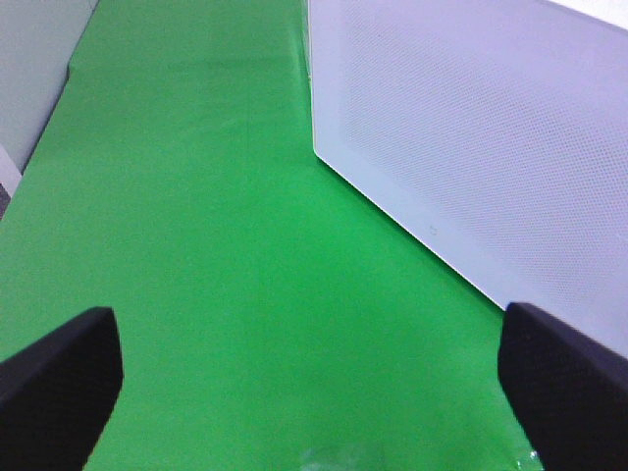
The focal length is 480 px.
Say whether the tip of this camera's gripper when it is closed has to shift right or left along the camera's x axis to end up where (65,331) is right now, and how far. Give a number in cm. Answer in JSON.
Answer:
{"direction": "left", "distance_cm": 5.1}

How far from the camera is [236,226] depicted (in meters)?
0.503

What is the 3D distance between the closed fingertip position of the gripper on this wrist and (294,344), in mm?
299

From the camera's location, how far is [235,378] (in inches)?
15.44

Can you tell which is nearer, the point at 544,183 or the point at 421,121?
the point at 544,183

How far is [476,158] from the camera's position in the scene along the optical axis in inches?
13.94

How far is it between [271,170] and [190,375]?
25.0 centimetres

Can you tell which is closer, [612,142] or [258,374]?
[612,142]

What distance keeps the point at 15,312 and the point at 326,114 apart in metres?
0.346

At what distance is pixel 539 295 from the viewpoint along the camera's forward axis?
1.211ft

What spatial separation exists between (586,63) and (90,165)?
20.39 inches

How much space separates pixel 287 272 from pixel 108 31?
0.580 meters

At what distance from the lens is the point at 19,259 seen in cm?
48.4

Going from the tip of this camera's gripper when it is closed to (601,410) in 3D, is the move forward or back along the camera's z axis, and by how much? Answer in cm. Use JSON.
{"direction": "back", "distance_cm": 3.7}

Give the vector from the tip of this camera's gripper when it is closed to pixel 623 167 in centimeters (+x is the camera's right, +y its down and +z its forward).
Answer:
(16.9, -5.7, 14.5)

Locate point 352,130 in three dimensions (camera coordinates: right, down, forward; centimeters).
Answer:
(3.9, -8.1, 47.2)

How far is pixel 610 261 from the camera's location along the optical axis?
301 millimetres

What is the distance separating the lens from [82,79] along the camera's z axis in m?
0.705

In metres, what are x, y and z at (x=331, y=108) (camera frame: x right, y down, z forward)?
(0.019, -0.106, 0.486)

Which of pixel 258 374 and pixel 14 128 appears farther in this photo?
pixel 14 128

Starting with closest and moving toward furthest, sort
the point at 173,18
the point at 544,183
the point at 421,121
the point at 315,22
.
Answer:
the point at 544,183 → the point at 421,121 → the point at 315,22 → the point at 173,18

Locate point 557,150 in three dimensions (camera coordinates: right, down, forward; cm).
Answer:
(14.8, -3.8, 29.5)

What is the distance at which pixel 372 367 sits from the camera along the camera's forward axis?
393mm

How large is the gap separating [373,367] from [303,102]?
0.378m

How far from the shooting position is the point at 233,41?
76.2 centimetres

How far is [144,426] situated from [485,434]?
0.253 m

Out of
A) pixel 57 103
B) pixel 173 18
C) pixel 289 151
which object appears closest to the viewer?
pixel 289 151
